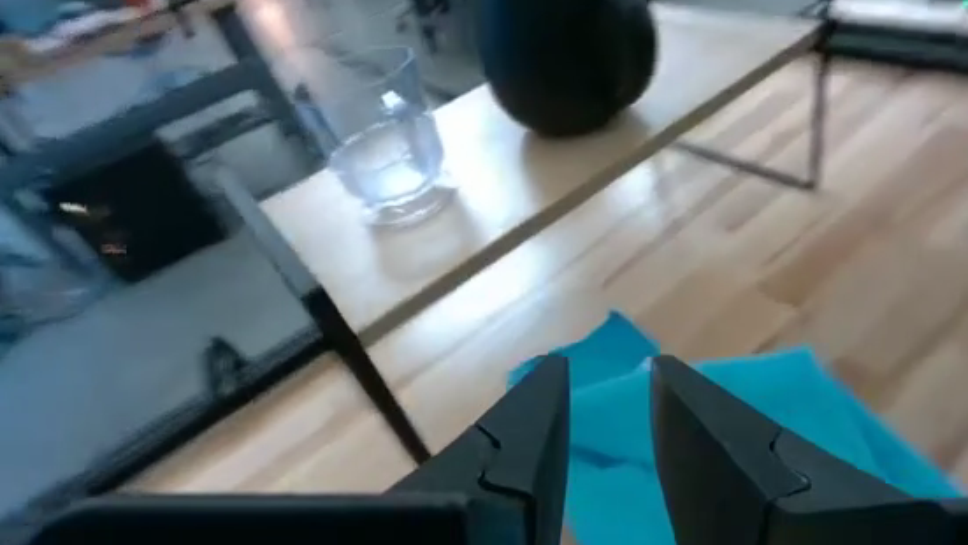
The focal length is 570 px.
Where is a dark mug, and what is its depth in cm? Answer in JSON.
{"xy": [566, 51], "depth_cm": 33.1}
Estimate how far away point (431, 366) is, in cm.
47.7
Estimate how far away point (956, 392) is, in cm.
35.2
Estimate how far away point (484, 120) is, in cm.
43.0
